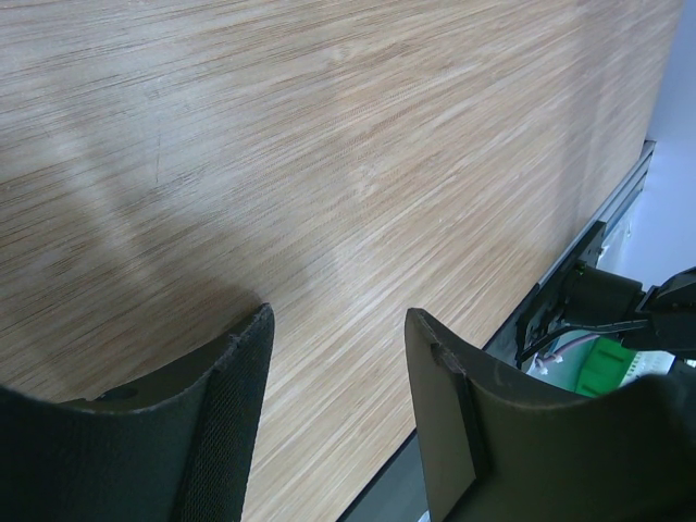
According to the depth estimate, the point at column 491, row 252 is 11 inches from the camera.
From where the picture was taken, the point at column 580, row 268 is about 17 inches away.
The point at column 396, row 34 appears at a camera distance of 6 inches.
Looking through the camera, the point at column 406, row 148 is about 7 inches away.
